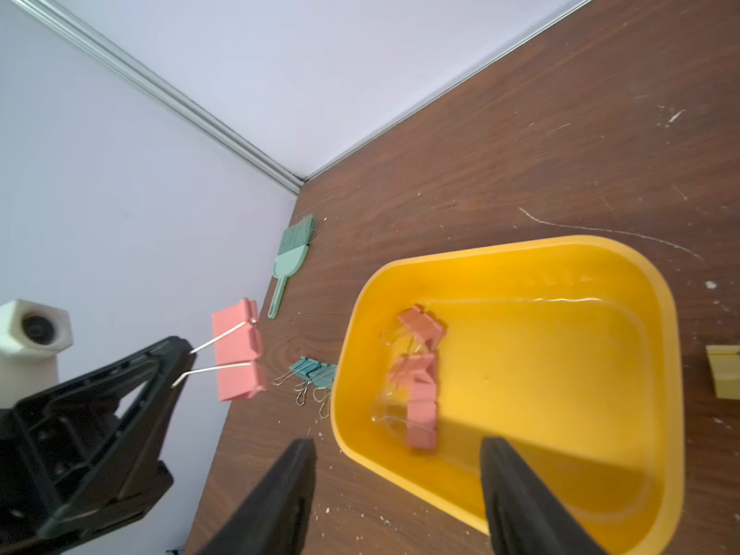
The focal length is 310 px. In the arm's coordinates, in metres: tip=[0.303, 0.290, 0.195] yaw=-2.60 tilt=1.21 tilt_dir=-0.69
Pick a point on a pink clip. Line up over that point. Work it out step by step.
Pink clip: at (427, 330)
Going straight down, the gripper lands at: (563, 490)
Error right in the image ≈ -0.085 m
Error up in the image ≈ 0.130 m
Image right, in the arm's axes = (cos(yaw), sin(yaw)) = (cos(-2.60), sin(-2.60)) = (-0.857, -0.516)
Image up, in the arm's axes = (-sin(yaw), cos(yaw)) = (0.516, -0.857)
Move = error right × image right + error up × image up = -0.085 × (-0.857, -0.516) + 0.130 × (0.516, -0.857) = (0.140, -0.068) m
Target = tip + move = (0.303, 0.290) + (0.140, -0.068) = (0.443, 0.222) m
Distance to move = √(0.140² + (-0.068)²) = 0.156 m
Lined up before moving (within 0.02 m)? 0.156 ≥ 0.02, so no
